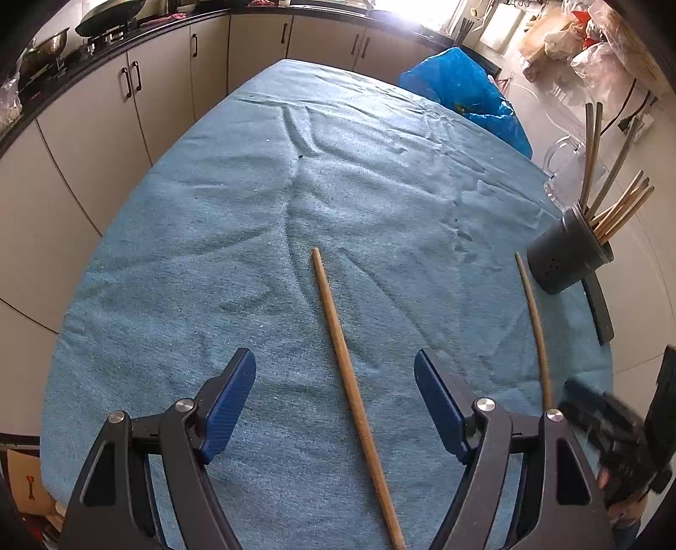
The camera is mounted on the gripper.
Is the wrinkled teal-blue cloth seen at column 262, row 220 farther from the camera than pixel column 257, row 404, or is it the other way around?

The farther one is the wrinkled teal-blue cloth seen at column 262, row 220.

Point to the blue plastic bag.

column 465, row 93

